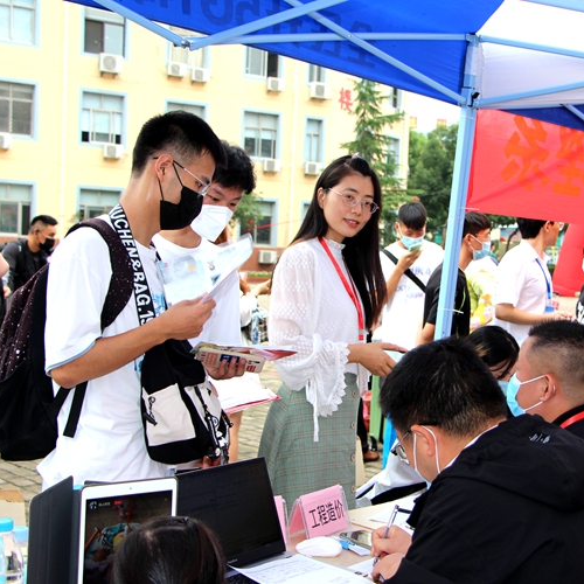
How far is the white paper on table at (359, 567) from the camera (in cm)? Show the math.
Opposite edges: (347, 567), (373, 567)
Real span: about 7.3 cm
Span in pixels = 373 - 347 = 26 px
Focal length: about 740 px
Distance from the camera = focal length * real span / span in pixels = 740 * 7.3 / 26 = 207.8 cm
